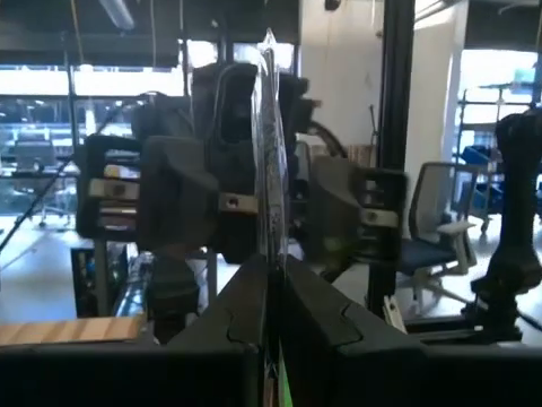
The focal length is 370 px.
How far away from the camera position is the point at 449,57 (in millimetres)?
4262

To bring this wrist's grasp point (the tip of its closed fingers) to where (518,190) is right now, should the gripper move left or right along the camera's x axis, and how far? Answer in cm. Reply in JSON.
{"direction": "right", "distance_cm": 43.4}

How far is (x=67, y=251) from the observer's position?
363.3 centimetres

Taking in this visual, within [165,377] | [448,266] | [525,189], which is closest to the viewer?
[165,377]

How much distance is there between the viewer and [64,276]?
2966 millimetres

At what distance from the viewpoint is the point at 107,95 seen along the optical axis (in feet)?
12.855

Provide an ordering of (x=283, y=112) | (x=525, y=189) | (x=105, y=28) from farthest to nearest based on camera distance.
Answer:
(x=105, y=28), (x=525, y=189), (x=283, y=112)

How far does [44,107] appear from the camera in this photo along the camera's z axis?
12.565 ft

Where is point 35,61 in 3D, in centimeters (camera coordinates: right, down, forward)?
(-254.8, -153.7, 374.7)

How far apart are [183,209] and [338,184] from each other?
81 mm

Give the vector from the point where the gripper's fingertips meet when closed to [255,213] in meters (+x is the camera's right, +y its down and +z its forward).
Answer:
(-0.010, -0.015, 0.095)

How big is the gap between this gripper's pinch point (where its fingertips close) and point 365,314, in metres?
0.043

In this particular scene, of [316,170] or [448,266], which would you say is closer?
[316,170]

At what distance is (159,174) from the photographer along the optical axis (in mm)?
182

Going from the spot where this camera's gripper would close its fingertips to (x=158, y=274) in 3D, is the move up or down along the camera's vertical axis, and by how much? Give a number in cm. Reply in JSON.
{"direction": "down", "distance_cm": 9.1}

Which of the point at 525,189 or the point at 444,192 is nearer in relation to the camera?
the point at 525,189

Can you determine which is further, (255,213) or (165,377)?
(255,213)

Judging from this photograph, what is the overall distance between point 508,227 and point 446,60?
13.908 ft

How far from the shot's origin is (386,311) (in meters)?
0.640

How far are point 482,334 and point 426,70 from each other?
13.888 ft

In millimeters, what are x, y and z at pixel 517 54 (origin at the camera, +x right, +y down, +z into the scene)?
(3045, -1840, 4765)

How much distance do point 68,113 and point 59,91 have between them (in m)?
0.257

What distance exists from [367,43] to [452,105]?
1.219 meters

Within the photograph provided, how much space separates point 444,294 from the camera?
8.840ft

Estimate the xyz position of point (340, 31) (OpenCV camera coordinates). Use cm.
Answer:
(80.4, -201.4, 435.5)

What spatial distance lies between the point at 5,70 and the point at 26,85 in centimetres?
26.3

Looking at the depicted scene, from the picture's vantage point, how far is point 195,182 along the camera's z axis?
0.183 metres
